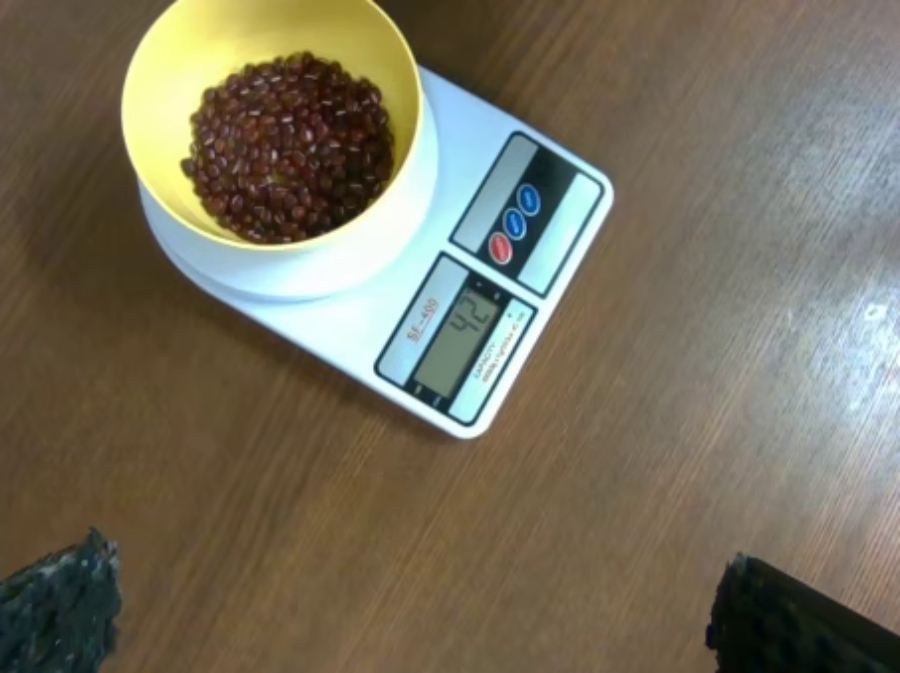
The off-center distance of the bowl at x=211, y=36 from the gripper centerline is 9 centimetres left.
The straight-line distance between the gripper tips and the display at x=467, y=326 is 22 centimetres.
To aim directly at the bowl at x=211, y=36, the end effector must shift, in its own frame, up.
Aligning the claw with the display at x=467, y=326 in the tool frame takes 2 centimetres right and 5 centimetres down.
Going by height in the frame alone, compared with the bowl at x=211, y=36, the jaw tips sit lower.
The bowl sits 28 centimetres from the camera.
